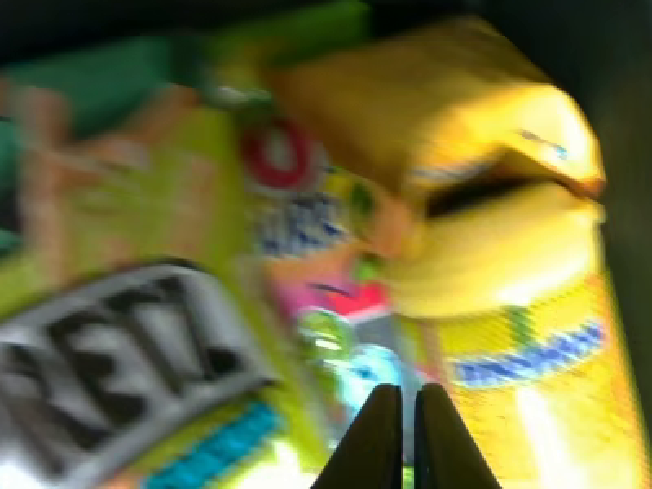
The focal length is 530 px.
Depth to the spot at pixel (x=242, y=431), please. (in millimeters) 107
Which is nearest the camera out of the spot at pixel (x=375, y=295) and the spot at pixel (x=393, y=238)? spot at pixel (x=393, y=238)
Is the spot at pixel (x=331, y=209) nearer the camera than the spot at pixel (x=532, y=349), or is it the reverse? spot at pixel (x=532, y=349)
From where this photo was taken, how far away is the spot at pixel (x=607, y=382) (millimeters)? 115
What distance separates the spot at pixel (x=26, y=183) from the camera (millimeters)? 104
